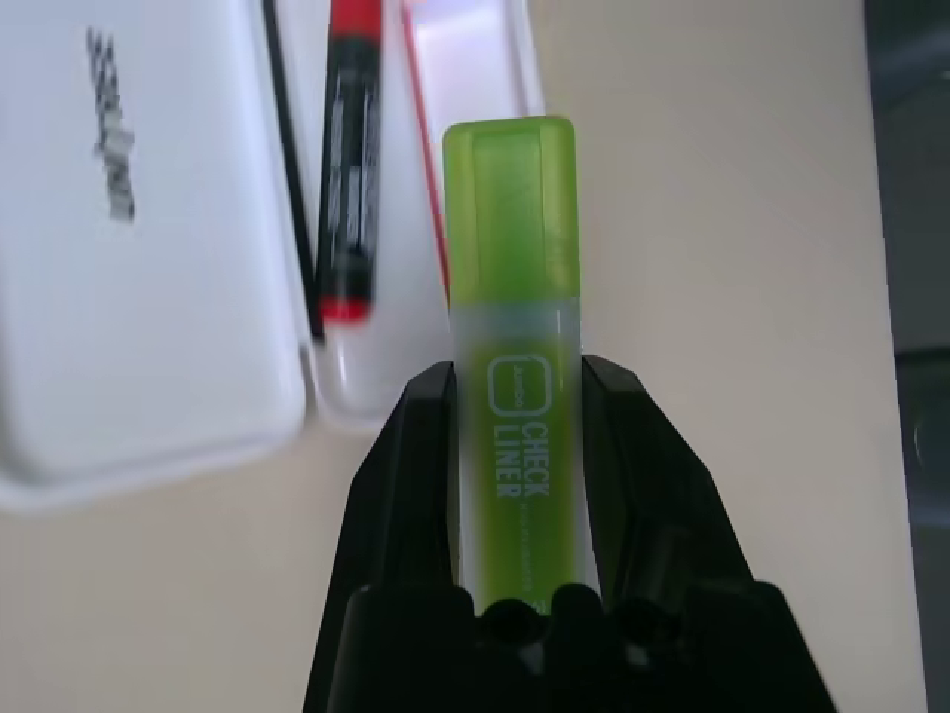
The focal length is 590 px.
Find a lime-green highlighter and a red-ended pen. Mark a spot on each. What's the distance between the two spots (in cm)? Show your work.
Lime-green highlighter: at (512, 238), depth ≈ 10.6 cm
Red-ended pen: at (351, 122), depth ≈ 19.1 cm
Offset across the image ≈ 7.3 cm
Depth offset = 19.1 - 10.6 = 8.5 cm
Distance = sqrt(offset across the image^2 + depth offset^2) = sqrt(7.3^2 + 8.5^2) = 11.2 cm
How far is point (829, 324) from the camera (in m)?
0.175
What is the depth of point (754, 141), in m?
0.180
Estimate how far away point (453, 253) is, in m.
0.108
